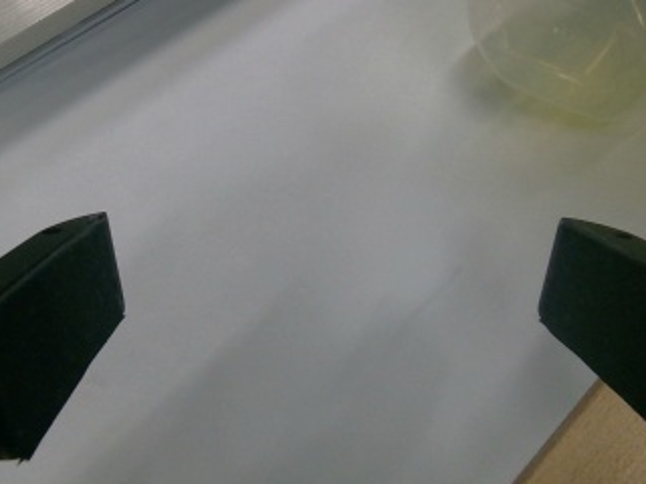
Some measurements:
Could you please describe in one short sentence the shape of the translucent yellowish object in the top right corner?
It has a rounded, bowl-like shape.
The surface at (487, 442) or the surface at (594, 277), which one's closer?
The surface at (594, 277).
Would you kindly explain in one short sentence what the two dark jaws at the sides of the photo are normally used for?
They are normally used for gripping and holding objects.
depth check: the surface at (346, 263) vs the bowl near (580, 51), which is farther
The bowl near (580, 51).
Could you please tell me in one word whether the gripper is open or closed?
Open.
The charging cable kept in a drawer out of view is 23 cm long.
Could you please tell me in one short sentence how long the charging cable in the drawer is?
The charging cable is 23 cm long.
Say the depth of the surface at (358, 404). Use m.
0.119 m.
